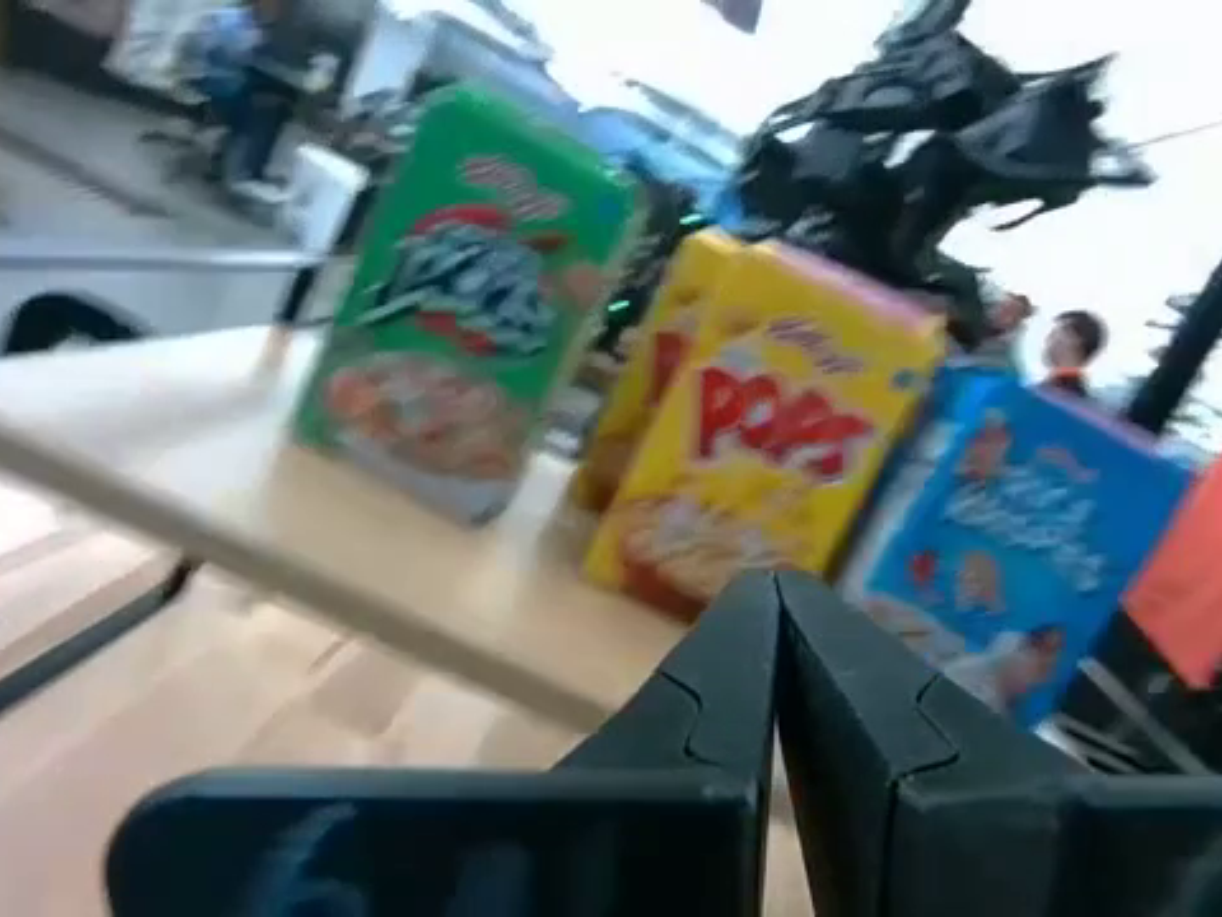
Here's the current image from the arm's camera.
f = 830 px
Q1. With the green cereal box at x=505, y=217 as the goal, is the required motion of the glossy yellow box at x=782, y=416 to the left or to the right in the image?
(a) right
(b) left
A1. (b)

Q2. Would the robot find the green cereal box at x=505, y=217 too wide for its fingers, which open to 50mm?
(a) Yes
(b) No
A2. (a)

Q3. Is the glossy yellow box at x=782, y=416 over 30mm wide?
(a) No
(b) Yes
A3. (b)

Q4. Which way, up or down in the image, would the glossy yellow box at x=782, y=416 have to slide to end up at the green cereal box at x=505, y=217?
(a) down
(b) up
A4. (b)

